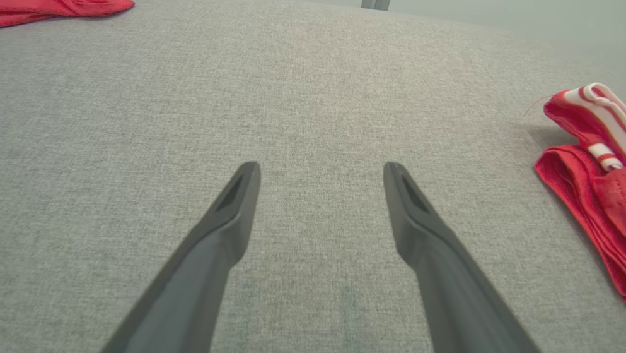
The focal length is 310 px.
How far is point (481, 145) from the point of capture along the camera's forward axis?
8.64 inches

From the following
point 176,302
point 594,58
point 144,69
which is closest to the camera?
point 176,302

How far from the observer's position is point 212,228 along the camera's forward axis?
79 millimetres

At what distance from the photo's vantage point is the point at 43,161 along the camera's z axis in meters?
0.171

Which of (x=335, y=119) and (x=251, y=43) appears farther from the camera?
(x=251, y=43)

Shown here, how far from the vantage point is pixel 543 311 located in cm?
15.9

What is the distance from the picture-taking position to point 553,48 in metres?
0.379

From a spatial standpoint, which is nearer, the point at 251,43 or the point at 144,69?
the point at 144,69

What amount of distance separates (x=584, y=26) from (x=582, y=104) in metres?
0.857

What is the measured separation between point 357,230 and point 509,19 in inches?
33.69

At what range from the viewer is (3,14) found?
267 mm

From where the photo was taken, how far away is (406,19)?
0.382 meters

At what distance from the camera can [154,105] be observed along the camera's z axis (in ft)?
0.681

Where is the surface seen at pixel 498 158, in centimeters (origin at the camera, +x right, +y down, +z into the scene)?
(13.0, -1.2, 21.3)

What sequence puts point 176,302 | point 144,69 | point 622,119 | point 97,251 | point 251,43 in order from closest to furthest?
point 176,302
point 97,251
point 622,119
point 144,69
point 251,43

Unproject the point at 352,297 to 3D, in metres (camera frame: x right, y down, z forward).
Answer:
(0.019, 0.058, 0.152)

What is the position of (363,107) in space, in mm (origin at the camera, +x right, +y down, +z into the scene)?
(38, -53, 231)

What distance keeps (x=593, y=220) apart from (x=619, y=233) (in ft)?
0.045

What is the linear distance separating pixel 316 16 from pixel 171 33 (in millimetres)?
164

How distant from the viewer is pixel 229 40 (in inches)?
10.95

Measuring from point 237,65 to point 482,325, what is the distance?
0.244 meters

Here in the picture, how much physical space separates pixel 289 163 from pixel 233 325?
0.302 feet

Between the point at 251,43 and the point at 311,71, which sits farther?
the point at 251,43
